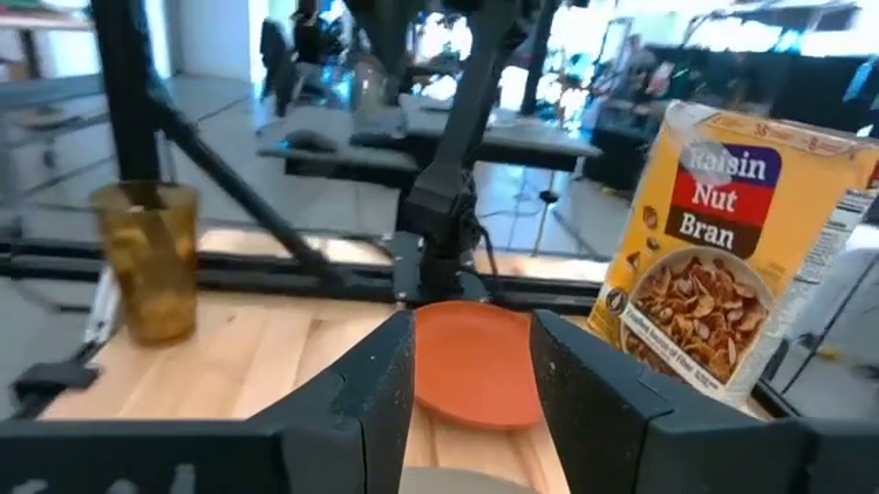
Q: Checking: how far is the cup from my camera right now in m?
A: 0.42 meters
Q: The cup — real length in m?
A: 0.17 meters
